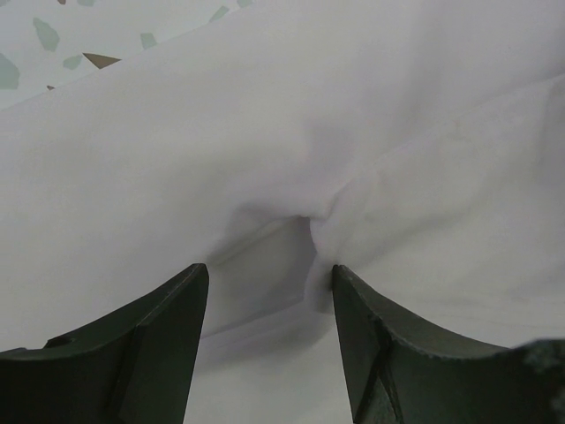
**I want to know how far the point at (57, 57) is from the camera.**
About 14.8 cm

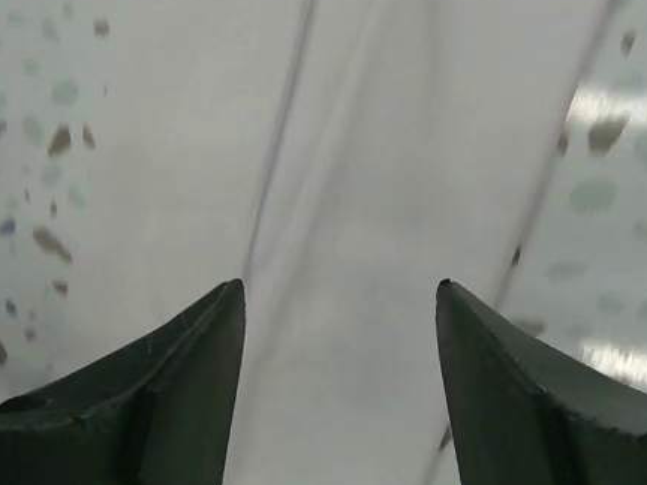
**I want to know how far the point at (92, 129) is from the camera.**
About 32.9 cm

